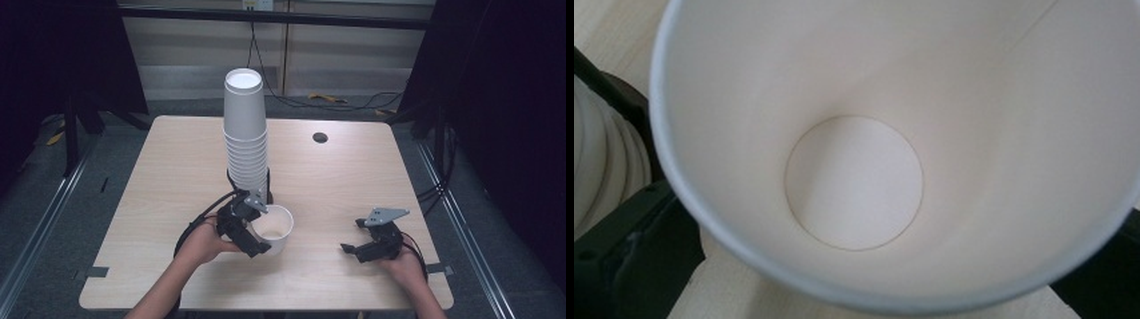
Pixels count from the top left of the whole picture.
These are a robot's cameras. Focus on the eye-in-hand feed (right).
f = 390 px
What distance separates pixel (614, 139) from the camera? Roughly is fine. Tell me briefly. Around 125 millimeters.
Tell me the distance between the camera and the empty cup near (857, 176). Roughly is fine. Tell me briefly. Depth: 171 millimeters.
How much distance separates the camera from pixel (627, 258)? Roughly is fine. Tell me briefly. 60 millimeters or so.
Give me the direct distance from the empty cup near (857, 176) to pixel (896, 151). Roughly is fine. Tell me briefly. Around 22 millimeters, point to point.
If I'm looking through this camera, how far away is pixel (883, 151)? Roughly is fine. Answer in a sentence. Its depth is about 176 millimeters.
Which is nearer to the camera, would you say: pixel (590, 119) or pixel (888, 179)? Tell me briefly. Pixel (590, 119), by the look of it.
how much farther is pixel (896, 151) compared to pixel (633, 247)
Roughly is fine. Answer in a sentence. That's about 115 millimeters.
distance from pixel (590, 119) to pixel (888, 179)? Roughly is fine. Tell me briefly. Around 116 millimeters.
